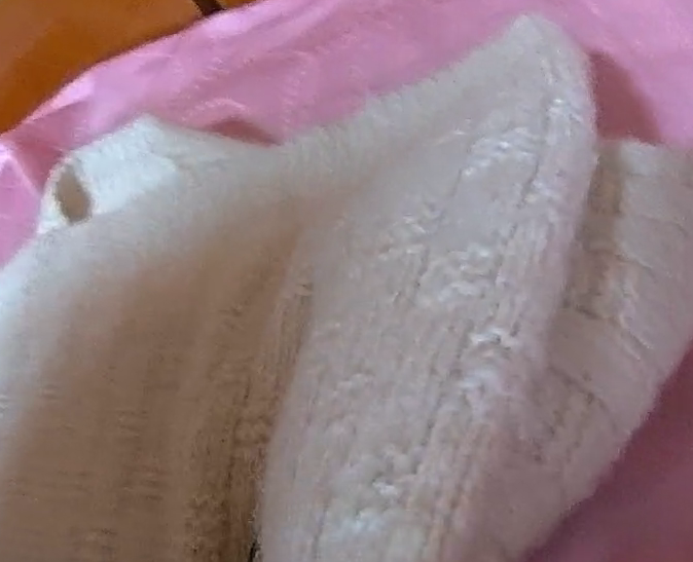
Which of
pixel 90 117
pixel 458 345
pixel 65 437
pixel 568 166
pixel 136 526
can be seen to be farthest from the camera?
pixel 90 117

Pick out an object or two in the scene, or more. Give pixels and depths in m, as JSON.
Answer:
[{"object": "sweater", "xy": [413, 424], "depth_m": 0.104}]

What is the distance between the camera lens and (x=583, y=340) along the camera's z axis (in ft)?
0.42

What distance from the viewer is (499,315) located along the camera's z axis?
0.379 ft

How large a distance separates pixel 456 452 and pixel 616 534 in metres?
0.08

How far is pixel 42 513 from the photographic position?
186 mm

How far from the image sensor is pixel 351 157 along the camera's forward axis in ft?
0.69

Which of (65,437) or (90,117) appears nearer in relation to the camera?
(65,437)

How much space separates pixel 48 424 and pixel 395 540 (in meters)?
0.17

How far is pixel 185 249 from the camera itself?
0.23m

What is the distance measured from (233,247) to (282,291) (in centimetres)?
3.7

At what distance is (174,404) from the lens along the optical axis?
0.19 metres

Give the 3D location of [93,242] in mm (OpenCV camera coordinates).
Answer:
(-111, -20, 266)

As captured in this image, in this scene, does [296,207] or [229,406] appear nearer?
[229,406]

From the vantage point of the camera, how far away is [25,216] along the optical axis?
413 millimetres

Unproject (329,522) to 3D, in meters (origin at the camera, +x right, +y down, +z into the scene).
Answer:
(-0.003, 0.038, 0.096)

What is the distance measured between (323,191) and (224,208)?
0.04 meters

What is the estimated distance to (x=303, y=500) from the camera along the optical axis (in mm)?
102
